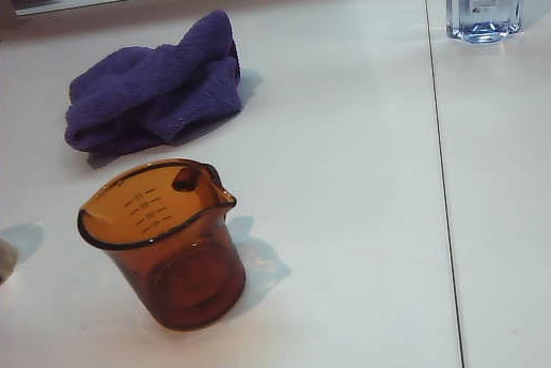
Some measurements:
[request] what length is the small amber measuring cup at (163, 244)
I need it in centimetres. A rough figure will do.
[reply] About 8 centimetres.
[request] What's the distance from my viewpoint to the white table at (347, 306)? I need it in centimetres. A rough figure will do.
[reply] About 23 centimetres.
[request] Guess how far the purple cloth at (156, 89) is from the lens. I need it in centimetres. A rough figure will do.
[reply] About 34 centimetres.
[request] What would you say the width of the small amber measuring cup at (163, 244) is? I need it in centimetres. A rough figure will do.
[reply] About 6 centimetres.
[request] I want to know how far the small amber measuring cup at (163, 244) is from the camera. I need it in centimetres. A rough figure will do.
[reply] About 19 centimetres.
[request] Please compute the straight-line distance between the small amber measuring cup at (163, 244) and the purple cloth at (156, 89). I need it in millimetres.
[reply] About 193 millimetres.
